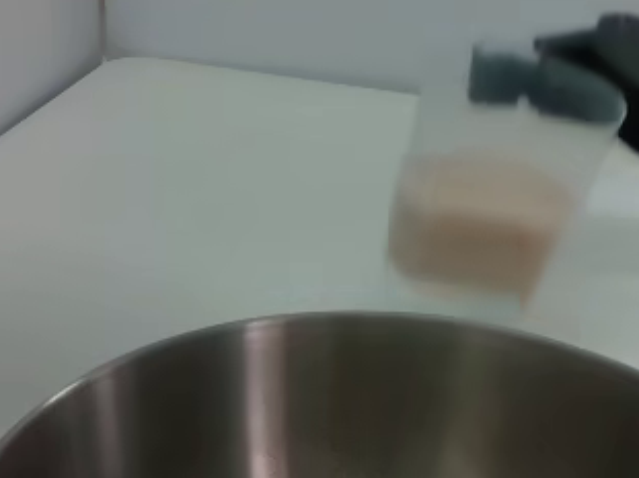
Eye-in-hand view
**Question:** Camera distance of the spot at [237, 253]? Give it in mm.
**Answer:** Depth: 617mm.

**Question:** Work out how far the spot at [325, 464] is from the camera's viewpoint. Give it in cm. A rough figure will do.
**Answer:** 40cm from the camera.

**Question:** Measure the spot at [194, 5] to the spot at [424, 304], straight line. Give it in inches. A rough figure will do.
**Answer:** It comes to 14in.

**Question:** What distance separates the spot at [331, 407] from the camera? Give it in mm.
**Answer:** 399mm, roughly.

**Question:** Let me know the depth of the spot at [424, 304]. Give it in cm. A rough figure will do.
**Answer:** 58cm.

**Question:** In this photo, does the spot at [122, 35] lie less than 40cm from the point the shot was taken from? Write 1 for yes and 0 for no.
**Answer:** 0

